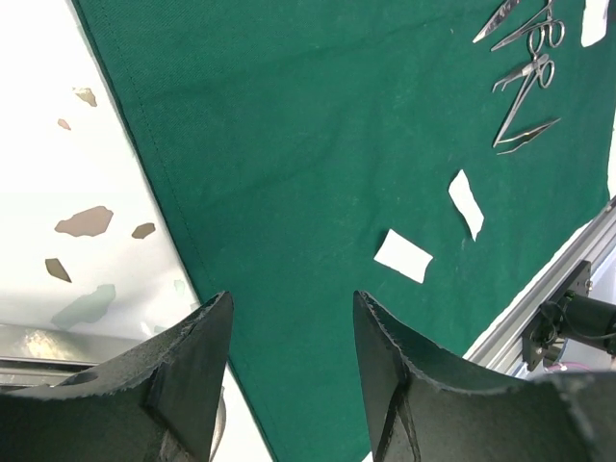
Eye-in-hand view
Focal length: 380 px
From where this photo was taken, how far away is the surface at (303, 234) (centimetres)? 22.1
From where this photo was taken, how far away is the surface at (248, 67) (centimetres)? 17.9
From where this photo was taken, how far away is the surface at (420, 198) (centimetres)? 28.2
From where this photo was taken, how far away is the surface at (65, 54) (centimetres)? 13.8
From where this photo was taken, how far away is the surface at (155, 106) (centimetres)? 15.7
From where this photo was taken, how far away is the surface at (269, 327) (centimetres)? 21.9
